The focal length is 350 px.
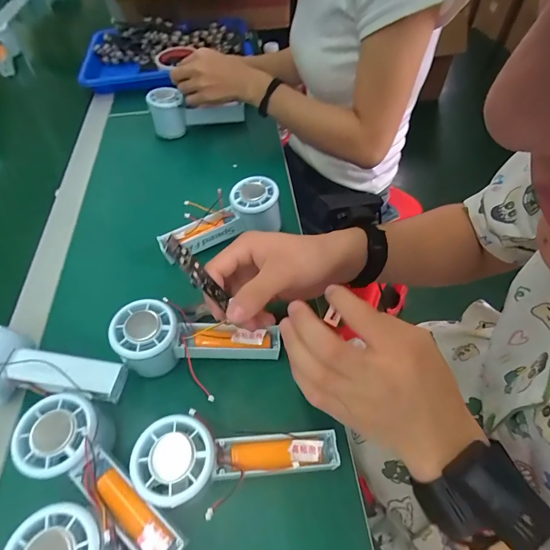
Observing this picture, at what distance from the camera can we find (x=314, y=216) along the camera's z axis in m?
0.668

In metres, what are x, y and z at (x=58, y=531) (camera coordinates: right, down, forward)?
(-0.138, 0.164, 0.223)

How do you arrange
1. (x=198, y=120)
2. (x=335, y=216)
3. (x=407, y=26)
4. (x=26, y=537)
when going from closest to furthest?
(x=26, y=537), (x=335, y=216), (x=407, y=26), (x=198, y=120)

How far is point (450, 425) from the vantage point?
0.813 ft

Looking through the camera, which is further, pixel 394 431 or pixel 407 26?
pixel 407 26

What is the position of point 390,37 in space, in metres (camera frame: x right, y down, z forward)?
(0.137, -0.280, 0.413)

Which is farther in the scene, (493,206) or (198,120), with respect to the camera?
(198,120)

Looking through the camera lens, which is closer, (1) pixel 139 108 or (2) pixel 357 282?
(2) pixel 357 282

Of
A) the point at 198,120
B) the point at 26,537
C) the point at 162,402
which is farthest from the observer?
the point at 198,120

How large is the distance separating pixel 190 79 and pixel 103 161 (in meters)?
0.179

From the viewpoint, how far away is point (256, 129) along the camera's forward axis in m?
0.583

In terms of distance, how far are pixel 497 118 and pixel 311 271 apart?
0.220 meters

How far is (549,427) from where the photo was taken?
9.99 inches

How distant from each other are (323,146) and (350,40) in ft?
0.446

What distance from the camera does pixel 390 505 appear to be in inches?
15.79

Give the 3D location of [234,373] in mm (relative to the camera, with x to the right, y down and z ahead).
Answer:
(-40, 96, 341)

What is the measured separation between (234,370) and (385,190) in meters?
0.493

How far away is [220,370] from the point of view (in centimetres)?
34.1

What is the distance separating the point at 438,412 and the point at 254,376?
0.165 meters

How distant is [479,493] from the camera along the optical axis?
0.196m

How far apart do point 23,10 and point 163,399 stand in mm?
1452

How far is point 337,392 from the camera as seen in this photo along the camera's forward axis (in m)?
0.240

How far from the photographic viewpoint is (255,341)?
0.331m
